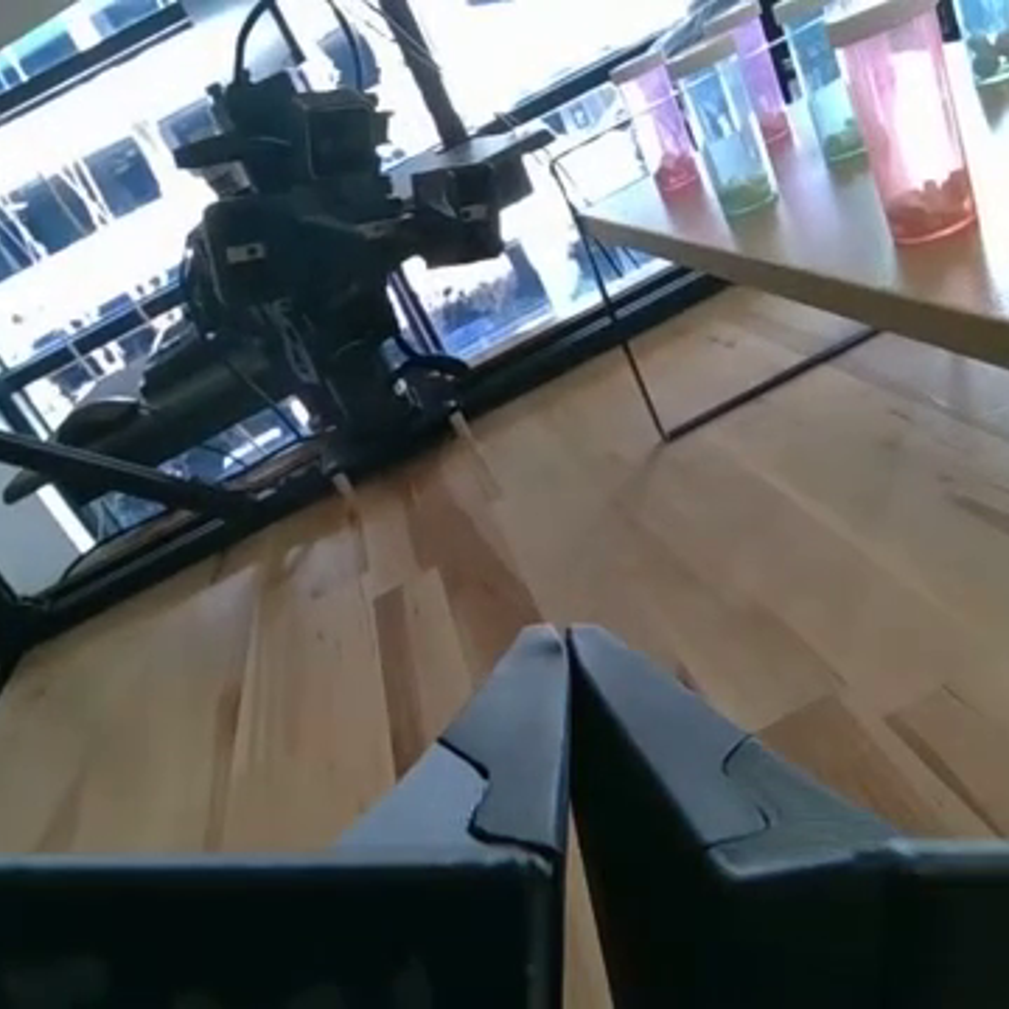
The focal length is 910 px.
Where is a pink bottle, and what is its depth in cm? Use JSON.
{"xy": [892, 74], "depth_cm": 22.6}
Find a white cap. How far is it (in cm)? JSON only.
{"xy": [710, 51], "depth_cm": 32.5}
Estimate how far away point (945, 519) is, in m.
0.383
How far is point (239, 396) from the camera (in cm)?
108.6
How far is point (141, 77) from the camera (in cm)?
296.1
